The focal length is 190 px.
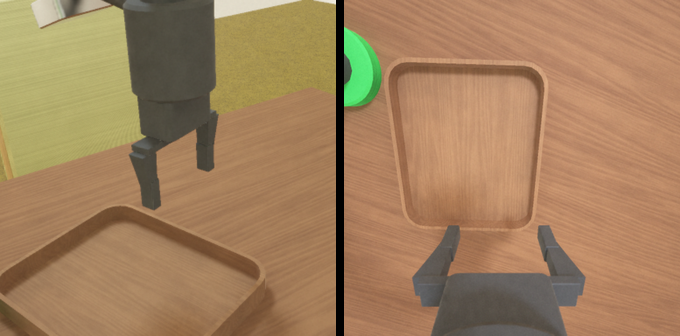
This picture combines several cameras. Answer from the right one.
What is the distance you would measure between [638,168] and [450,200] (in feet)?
0.943

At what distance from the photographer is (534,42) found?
0.228 metres

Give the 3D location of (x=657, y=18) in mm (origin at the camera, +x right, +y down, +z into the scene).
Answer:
(170, -175, 230)

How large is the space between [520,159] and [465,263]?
0.215 m

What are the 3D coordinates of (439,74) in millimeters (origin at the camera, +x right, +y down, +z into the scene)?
(-91, -118, 229)

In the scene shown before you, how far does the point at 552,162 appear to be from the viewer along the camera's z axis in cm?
27.7

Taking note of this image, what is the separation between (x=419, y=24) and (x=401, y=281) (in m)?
0.412

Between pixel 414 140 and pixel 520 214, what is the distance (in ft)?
0.633

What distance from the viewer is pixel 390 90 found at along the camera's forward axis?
21.5 cm

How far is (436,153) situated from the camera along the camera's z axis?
0.852 feet

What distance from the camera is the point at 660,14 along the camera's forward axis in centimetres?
22.9

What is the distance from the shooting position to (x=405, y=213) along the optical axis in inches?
10.36

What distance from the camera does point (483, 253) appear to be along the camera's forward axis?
32.2cm

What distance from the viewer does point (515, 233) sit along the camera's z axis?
312 millimetres

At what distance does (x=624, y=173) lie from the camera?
28.9 centimetres

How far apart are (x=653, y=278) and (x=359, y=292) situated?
551 mm

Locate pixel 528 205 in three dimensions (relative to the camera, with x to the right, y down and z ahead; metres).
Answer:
(0.026, 0.058, 0.293)
